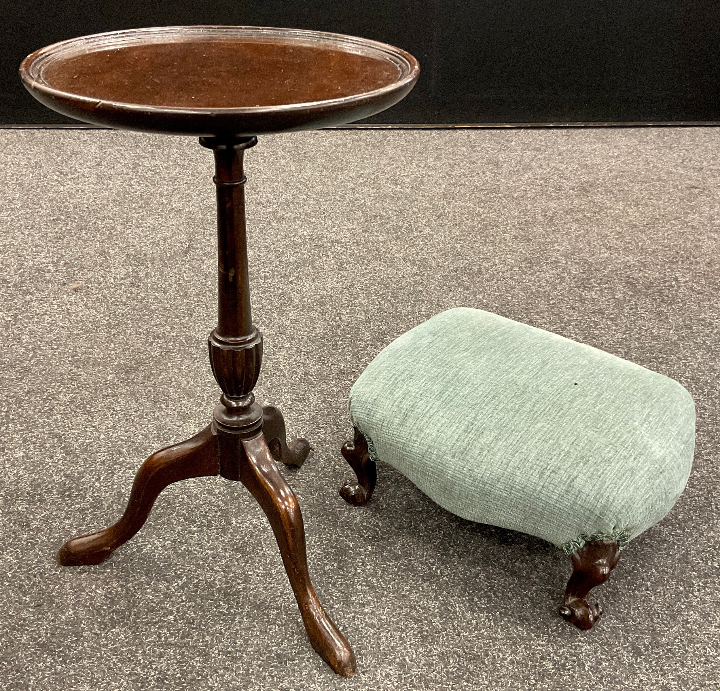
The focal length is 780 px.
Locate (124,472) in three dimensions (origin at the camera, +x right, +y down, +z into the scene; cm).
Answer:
(-47, 25, 157)

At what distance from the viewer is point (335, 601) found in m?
1.32

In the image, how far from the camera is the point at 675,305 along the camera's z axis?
2203mm

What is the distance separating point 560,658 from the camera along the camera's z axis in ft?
4.03

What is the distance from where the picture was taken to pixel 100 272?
7.55 ft

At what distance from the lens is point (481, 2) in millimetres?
3357

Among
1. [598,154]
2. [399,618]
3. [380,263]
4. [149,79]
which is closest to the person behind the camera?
[149,79]

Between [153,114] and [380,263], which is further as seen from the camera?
[380,263]

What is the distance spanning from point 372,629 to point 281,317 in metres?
1.04

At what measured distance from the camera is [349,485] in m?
1.51

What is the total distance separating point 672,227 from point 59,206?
2.09 metres

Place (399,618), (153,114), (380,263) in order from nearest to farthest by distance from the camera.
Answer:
(153,114) < (399,618) < (380,263)

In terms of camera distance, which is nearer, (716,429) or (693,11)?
(716,429)

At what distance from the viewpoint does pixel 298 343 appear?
201 cm

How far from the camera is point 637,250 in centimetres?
251

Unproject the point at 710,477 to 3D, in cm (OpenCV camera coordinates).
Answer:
(72, 27, 159)

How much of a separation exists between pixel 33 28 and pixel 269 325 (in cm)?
210

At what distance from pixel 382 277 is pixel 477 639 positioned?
1272 mm

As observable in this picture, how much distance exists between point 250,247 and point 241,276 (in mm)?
1354

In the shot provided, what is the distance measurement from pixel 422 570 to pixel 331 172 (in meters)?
1.95

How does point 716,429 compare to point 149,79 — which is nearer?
point 149,79

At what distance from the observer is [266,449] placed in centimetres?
127

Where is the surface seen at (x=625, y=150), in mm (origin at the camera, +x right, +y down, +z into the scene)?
(1118, -821, 3287)
